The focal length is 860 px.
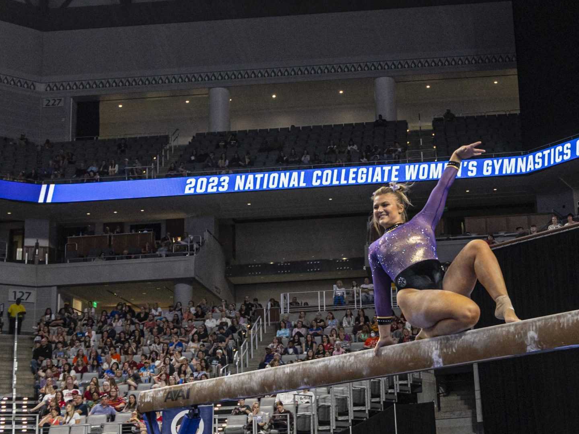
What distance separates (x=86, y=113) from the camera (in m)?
30.5

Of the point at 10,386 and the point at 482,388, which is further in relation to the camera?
the point at 10,386

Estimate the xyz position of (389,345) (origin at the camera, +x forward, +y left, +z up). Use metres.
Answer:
(4.56, -0.54, -0.69)

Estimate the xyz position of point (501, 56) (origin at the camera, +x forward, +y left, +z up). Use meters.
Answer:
(27.82, -6.97, 5.30)

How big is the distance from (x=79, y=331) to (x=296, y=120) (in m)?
12.5

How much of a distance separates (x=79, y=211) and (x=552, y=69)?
1551 cm

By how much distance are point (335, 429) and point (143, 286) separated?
51.9 ft

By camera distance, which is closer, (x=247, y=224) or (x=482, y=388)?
(x=482, y=388)

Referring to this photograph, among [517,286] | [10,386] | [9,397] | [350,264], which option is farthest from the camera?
[350,264]

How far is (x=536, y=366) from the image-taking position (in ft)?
48.3

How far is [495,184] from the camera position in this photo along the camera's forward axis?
2597 cm

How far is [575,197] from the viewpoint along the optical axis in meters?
25.5

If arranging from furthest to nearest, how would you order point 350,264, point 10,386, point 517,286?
point 350,264 → point 10,386 → point 517,286

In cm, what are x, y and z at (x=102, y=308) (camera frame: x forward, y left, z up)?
(3117, 666, -328)

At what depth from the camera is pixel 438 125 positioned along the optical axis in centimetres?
2661

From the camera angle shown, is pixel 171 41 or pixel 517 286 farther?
pixel 171 41

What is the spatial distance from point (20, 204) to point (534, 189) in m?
16.0

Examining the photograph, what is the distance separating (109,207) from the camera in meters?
27.8

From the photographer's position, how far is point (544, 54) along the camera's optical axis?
22011mm

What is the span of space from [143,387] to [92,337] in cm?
592

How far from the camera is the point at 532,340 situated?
156 inches

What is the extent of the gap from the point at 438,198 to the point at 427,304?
0.66 meters

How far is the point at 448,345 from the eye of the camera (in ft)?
14.0
